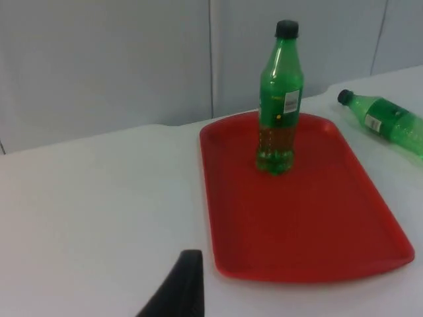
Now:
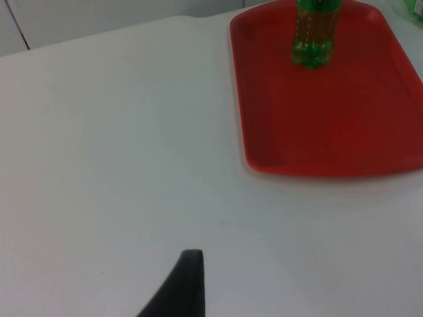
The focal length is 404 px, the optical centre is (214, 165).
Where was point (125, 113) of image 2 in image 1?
[96, 218]
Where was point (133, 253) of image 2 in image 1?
out of view
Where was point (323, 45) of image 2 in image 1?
[285, 154]
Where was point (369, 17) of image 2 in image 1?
[325, 129]
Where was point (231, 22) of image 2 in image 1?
[201, 131]
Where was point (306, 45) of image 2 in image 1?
[269, 154]
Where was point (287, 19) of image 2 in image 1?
[251, 130]
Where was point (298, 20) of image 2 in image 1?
[260, 133]
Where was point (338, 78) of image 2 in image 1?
[299, 184]
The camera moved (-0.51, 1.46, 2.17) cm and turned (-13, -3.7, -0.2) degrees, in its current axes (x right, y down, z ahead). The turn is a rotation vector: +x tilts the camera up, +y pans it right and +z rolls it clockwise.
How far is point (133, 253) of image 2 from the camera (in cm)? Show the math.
Match in image 1: out of view, so can't triangulate
Estimated depth ≈ 43.6 cm
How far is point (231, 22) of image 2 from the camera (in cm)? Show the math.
Match in image 1: (201, 131)
Lens distortion: small
With the camera's turn undone = (201, 131) rotated by (13, 3.7, 0.2) degrees = (228, 35)
Parallax in y = 35 - 22 = 13 px
Pixels from centre = 35 - 165 = -130 px
Depth = (focal length * move down - pixels from centre * move ahead) / parallax = (404 * 1.46 - (-130) * 2.17) / 13 = (589.84 - (-282.1)) / 13 = 871.94 / 13 = 67.1 cm
